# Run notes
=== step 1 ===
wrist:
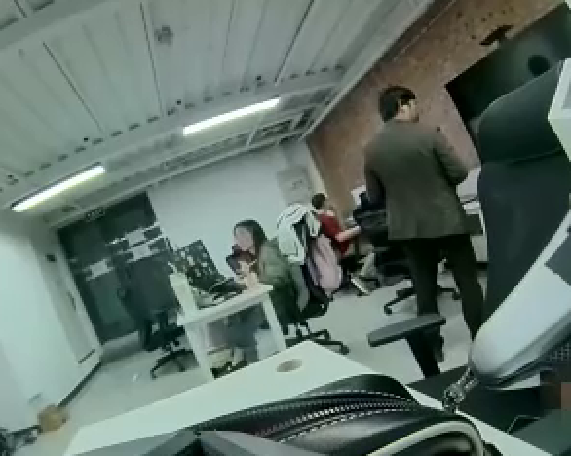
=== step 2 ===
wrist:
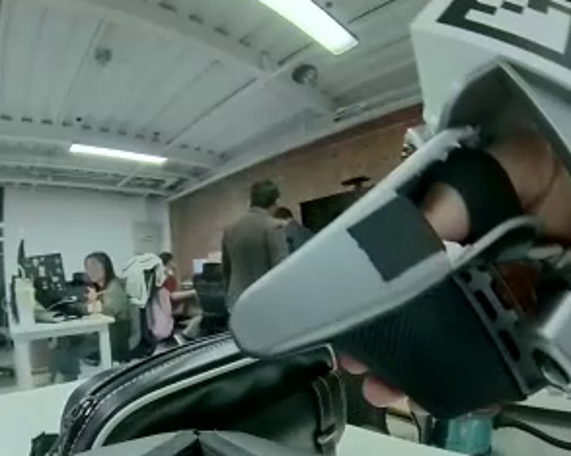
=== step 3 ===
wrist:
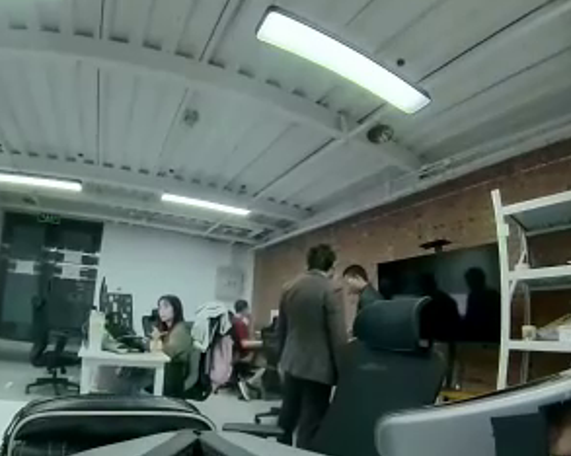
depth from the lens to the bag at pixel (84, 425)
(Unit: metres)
0.21 m
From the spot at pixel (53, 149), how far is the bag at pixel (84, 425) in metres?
3.76 m
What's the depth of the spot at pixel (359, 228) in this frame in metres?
3.90 m
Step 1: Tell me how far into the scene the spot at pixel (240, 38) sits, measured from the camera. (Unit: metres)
2.65 m
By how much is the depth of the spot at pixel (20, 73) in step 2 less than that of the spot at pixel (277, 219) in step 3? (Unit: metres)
3.21 m
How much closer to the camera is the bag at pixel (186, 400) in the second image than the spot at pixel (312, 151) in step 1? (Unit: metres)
5.18 m
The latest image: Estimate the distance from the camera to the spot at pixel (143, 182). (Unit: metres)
3.54 m
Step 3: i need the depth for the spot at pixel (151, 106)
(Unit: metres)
2.45 m
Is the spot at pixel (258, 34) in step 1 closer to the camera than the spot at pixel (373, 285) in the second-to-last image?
nope
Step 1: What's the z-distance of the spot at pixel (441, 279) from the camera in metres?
3.30 m
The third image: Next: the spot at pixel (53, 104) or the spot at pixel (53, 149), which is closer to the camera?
the spot at pixel (53, 104)
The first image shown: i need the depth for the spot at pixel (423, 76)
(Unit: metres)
2.99 m
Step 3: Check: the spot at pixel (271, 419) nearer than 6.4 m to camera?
yep
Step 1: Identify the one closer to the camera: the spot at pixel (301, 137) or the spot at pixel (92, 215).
the spot at pixel (92, 215)
